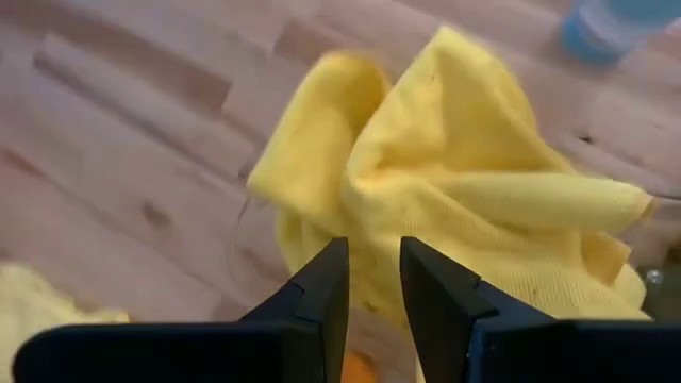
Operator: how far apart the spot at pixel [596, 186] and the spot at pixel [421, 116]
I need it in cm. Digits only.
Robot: 9.2
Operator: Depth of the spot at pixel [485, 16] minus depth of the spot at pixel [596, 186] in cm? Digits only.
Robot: 13.6
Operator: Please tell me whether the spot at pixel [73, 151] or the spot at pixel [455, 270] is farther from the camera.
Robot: spot at pixel [73, 151]
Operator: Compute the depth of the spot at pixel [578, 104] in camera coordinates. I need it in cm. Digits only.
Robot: 28.4
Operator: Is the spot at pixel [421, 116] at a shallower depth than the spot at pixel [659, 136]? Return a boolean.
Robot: true
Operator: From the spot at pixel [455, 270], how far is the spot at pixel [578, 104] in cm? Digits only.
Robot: 28.0
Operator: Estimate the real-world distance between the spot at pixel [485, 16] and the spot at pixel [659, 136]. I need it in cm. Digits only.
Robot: 17.1
